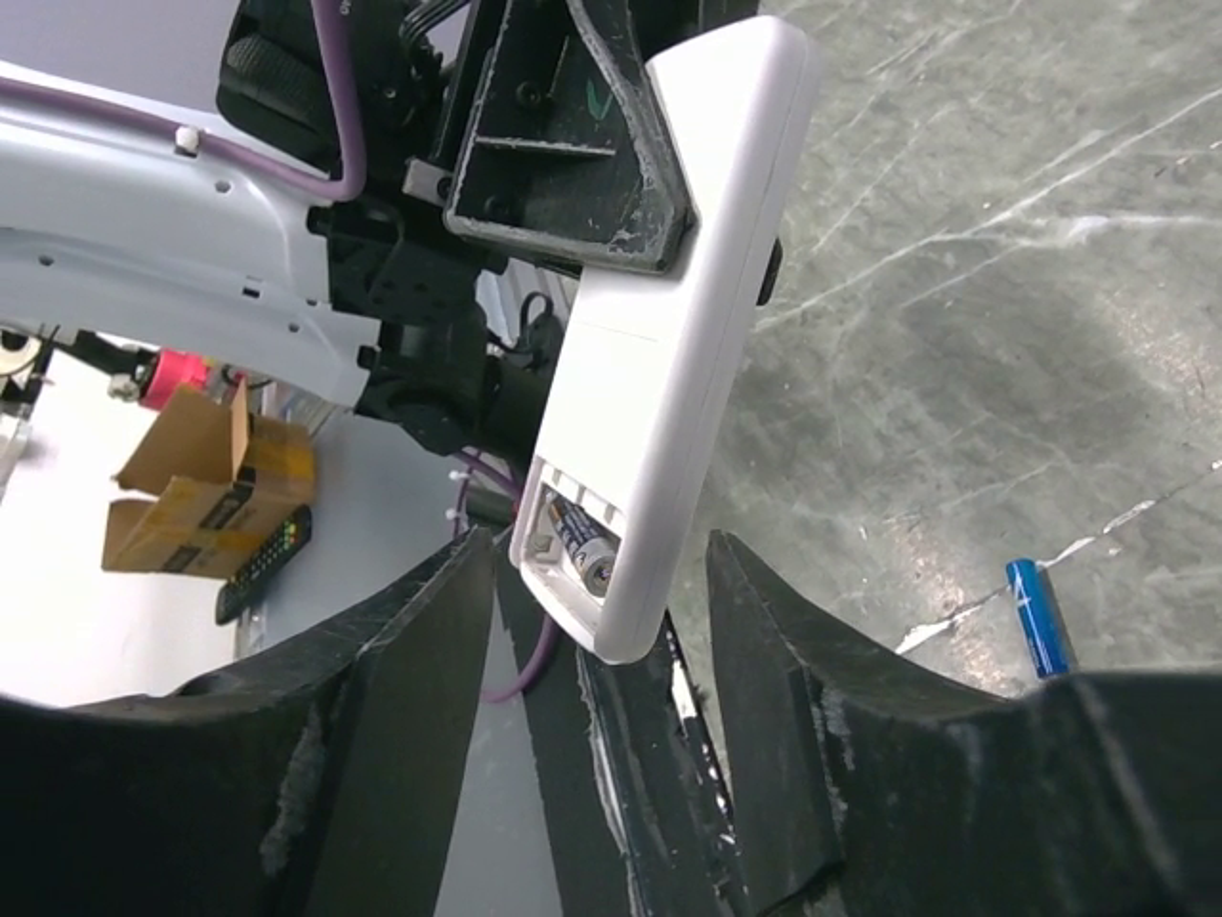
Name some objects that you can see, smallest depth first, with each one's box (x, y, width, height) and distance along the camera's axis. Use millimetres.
1. blue battery: [1006, 558, 63, 120], 270 mm
2. black remote control: [216, 506, 95, 119], 813 mm
3. cardboard box: [103, 386, 212, 193], 878 mm

